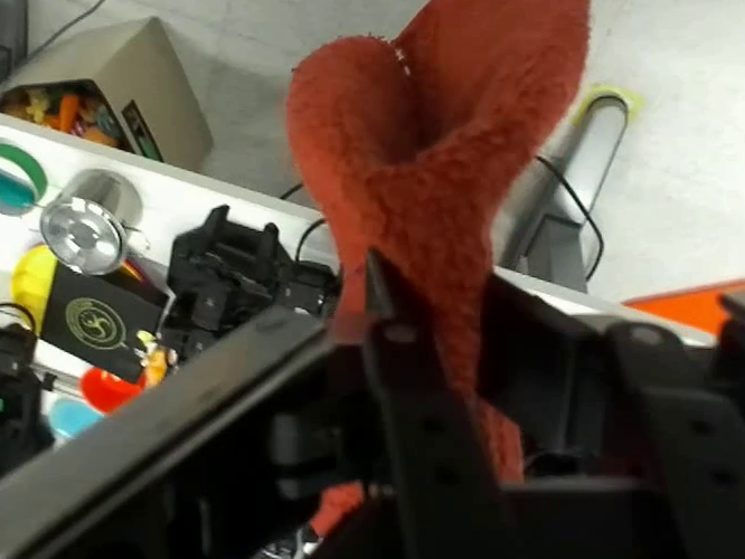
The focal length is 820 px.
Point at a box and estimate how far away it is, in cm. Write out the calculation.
Location: (105, 306)
Endpoints: (49, 297), (139, 330)
Size in pixels = √((139 − 49)² + (330 − 297)²) = 96 px
Physical size ≈ 11.4 cm
Distance = focal length × physical size ÷ size in pixels = 820 × 11.4 ÷ 96 = 97.4 cm
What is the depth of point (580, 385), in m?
0.129
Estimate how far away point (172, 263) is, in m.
0.840
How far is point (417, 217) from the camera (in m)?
0.151
